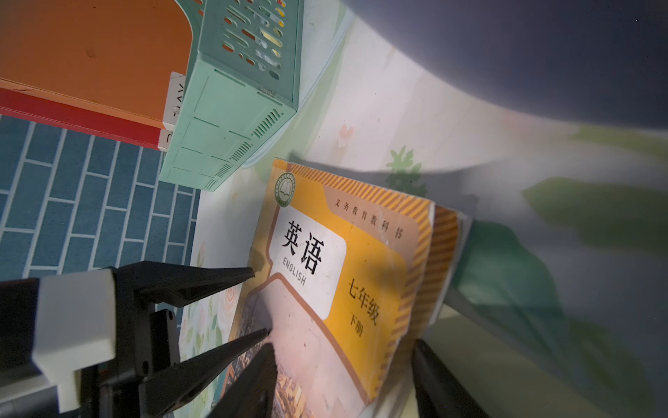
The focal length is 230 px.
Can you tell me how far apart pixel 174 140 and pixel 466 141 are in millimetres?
323

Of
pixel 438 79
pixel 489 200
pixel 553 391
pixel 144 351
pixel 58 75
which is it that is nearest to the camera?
pixel 553 391

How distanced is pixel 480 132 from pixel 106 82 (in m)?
0.36

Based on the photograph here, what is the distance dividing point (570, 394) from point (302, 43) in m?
0.31

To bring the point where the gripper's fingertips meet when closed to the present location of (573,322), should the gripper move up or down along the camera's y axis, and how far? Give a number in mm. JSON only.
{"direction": "up", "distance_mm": 19}

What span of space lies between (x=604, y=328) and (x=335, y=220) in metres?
0.12

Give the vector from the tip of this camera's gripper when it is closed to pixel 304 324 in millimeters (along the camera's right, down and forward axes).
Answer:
(-22, 21, 70)

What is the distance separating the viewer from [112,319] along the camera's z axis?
0.334ft

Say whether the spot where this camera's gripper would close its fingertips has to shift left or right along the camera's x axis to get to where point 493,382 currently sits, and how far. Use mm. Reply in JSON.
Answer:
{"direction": "right", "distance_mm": 58}

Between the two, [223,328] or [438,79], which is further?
[223,328]

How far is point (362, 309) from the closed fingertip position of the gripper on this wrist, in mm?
36

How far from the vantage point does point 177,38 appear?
0.28 meters

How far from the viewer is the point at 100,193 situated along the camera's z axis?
50.8cm

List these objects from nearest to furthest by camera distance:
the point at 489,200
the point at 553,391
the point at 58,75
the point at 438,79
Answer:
the point at 553,391 → the point at 489,200 → the point at 438,79 → the point at 58,75

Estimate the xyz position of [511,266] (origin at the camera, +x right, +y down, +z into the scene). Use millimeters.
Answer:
(66, 18, 88)

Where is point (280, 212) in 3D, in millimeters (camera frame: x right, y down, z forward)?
(-51, -2, 218)

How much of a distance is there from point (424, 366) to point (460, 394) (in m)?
0.01

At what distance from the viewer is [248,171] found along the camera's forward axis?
12.74 inches

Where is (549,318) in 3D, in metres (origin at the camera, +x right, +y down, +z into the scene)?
(0.071, 0.032, 0.078)

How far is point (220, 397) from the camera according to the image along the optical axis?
0.26 m

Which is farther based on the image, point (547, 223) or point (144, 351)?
point (144, 351)

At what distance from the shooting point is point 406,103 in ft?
0.45

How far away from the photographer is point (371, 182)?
0.480 ft

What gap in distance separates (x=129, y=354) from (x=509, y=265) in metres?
0.20

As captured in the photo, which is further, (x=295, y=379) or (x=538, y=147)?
(x=295, y=379)

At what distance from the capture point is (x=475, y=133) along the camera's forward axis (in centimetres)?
10.5

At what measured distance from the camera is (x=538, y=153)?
87mm
